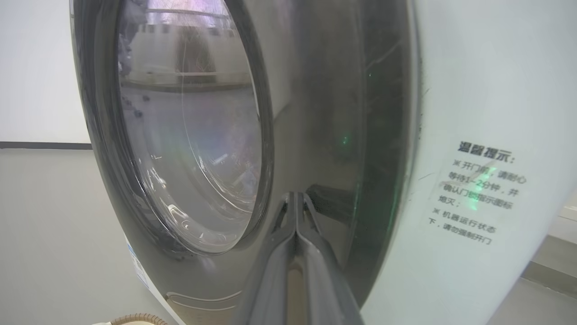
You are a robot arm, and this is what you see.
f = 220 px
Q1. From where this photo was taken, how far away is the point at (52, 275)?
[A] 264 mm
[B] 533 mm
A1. B

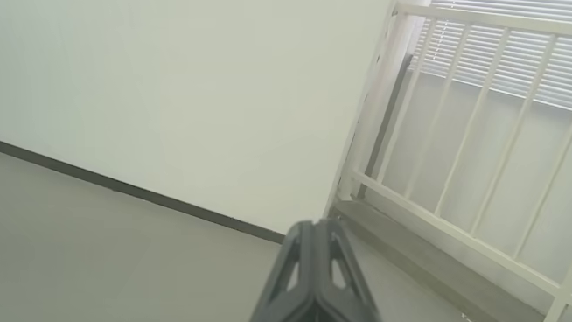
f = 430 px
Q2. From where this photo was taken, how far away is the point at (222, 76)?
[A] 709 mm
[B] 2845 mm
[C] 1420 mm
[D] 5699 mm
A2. C

